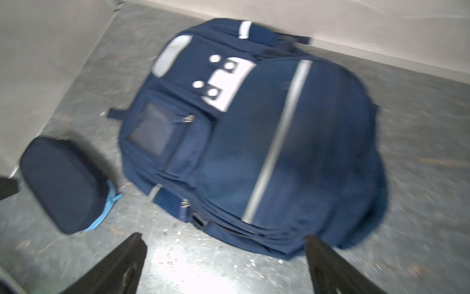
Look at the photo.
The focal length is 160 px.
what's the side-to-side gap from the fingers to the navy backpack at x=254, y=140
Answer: 36 millimeters right
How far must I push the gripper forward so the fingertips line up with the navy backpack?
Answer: about 152 millimeters
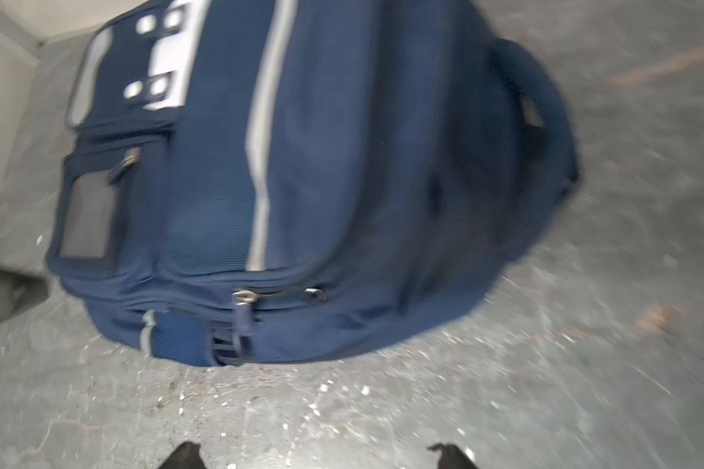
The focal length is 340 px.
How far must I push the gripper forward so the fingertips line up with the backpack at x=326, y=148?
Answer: about 126 millimeters
